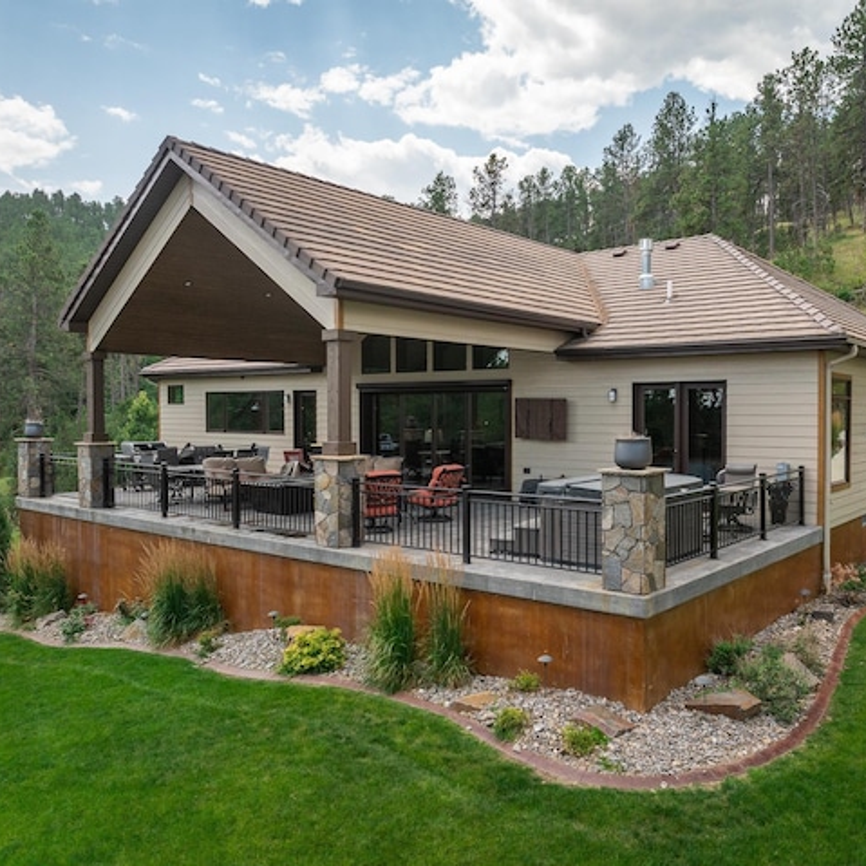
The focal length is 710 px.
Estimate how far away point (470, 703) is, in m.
5.961
